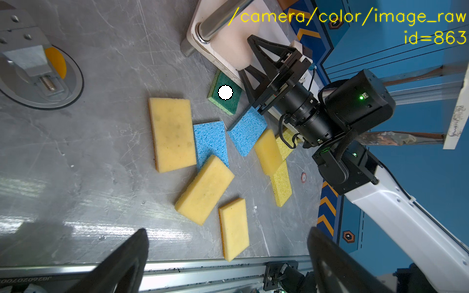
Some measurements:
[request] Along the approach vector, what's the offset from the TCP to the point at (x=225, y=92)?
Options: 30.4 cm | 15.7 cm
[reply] 30.4 cm
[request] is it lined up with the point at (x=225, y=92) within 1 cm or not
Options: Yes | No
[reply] No
